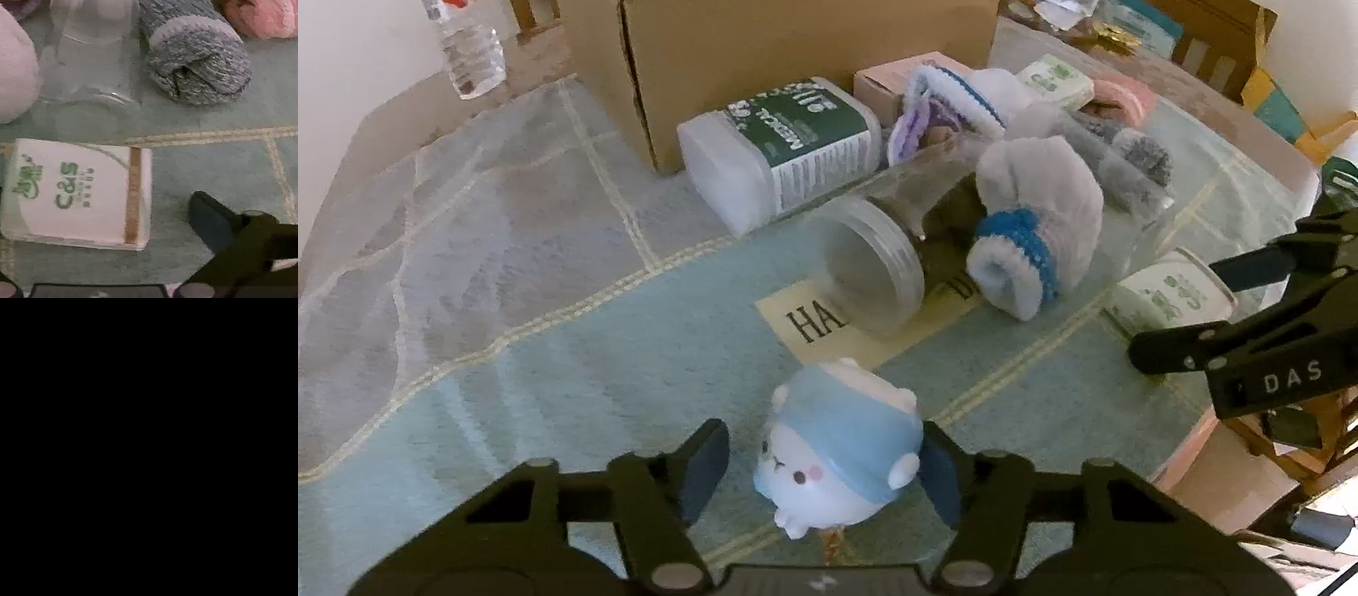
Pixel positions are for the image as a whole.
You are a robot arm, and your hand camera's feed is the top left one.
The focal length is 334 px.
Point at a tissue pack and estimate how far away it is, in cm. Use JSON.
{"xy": [78, 194], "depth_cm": 12.6}
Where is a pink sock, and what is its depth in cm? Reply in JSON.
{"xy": [281, 4], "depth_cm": 18.9}
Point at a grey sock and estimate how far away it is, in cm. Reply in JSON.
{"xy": [191, 49], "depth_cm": 15.6}
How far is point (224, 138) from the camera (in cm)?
16.8
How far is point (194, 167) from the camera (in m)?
0.158
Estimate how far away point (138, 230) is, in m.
0.119
